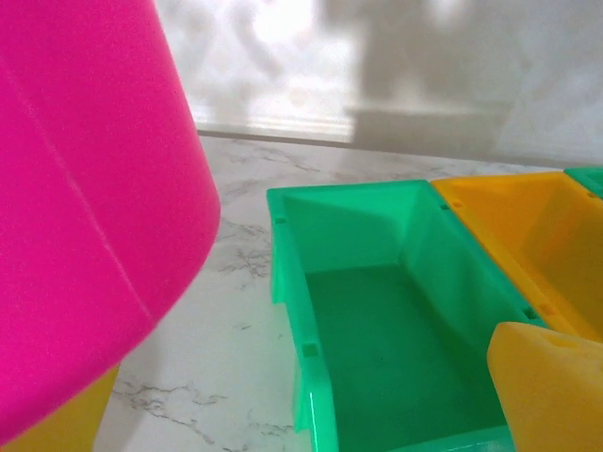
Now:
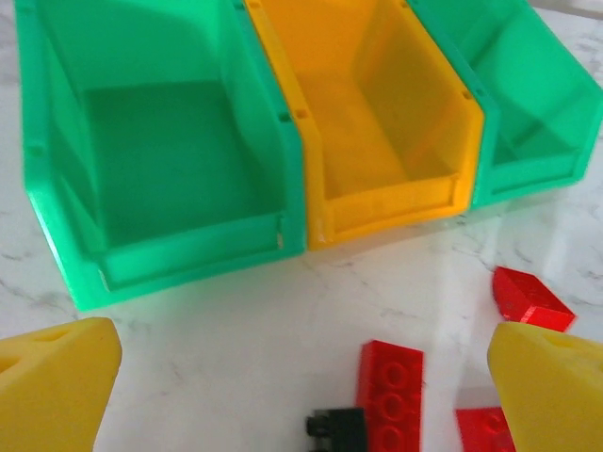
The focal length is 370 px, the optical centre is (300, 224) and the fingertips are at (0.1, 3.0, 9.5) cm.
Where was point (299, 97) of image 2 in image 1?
[536, 291]
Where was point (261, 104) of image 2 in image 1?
[499, 300]
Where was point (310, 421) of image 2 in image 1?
out of view
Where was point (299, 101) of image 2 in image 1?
[537, 295]
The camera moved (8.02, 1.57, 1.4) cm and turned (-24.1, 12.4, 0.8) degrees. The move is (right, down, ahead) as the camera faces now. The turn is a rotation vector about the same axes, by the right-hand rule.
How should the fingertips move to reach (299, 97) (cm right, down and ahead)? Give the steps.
In image 1: (536, 291)
Lens distortion: small
Without the rotation = (536, 291) rotated by (24.1, -12.4, -0.8) degrees = (437, 131)
Parallax in x = 437 - 299 = 138 px
Pixels from centre = 437 - 300 = 137 px
Depth = (focal length · move right - pixels from centre · move ahead) / parallax = (370 · 8.02 - 137 · 1.4) / 138 = (2967.4 - 191.8) / 138 = 2775.6 / 138 = 20.1 cm
Right of the camera = (x - centre x) · depth / focal length = (299 - 300) · 20.1 / 370 = -0.1 cm
Down from the camera = (y - centre y) · depth / focal length = (97 - 224) · 20.1 / 370 = -6.9 cm
Offset = (right, down, depth) - fingertips = (-0.1, -6.9, 20.1) - (0.1, 3.0, 9.5) = (-0.2, -9.9, 10.6) cm
Is that point where the fingertips would close? no
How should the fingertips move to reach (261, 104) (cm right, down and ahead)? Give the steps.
In image 1: (499, 300)
Lens distortion: small
Without the rotation = (499, 300) rotated by (24.1, -12.4, -0.8) degrees = (405, 140)
Parallax in x = 405 - 261 = 144 px
Pixels from centre = 405 - 300 = 105 px
Depth = (focal length · move right - pixels from centre · move ahead) / parallax = (370 · 8.02 - 105 · 1.4) / 144 = (2967.4 - 147) / 144 = 2820.4 / 144 = 19.6 cm
Right of the camera = (x - centre x) · depth / focal length = (261 - 300) · 19.6 / 370 = -2.1 cm
Down from the camera = (y - centre y) · depth / focal length = (104 - 224) · 19.6 / 370 = -6.4 cm
Offset = (right, down, depth) - fingertips = (-2.1, -6.4, 19.6) - (0.1, 3.0, 9.5) = (-2.2, -9.4, 10.1) cm
Is that point where the fingertips would close? no
